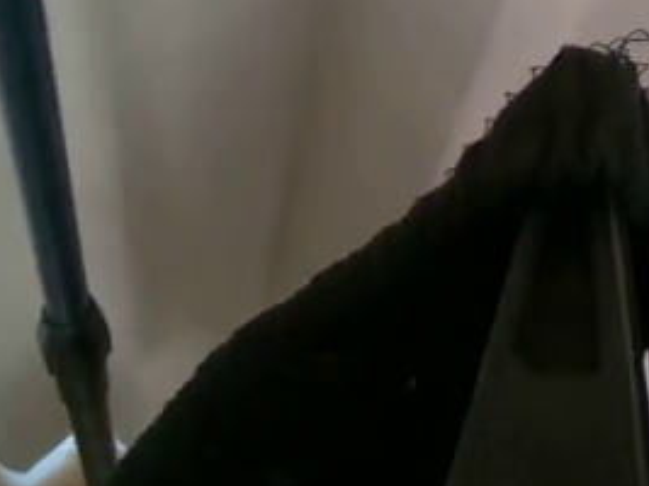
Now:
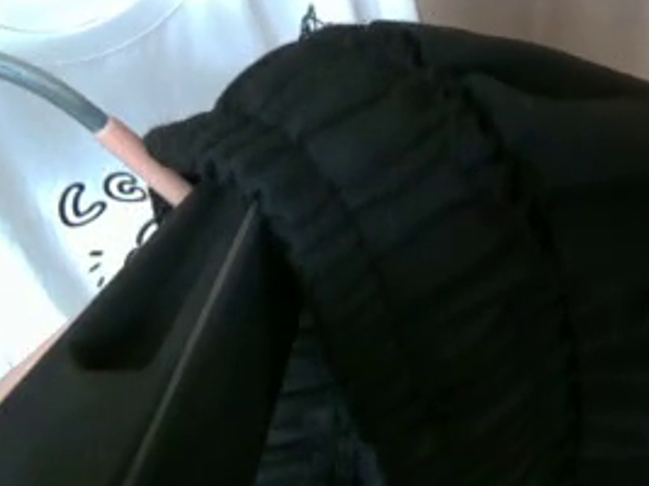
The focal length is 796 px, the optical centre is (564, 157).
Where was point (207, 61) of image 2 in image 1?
out of view
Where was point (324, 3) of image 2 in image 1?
out of view
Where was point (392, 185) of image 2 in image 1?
moved
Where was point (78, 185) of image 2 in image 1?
out of view
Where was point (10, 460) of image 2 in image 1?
on the gripper
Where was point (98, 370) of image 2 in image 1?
on the gripper
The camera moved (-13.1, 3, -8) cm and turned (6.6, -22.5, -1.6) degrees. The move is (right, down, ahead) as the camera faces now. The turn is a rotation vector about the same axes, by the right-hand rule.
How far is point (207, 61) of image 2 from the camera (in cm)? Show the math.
Same point in image 1: out of view, so can't triangulate
Estimated depth ≈ 56.6 cm
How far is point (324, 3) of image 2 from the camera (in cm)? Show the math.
Same point in image 1: out of view, so can't triangulate
Estimated depth ≈ 62.0 cm
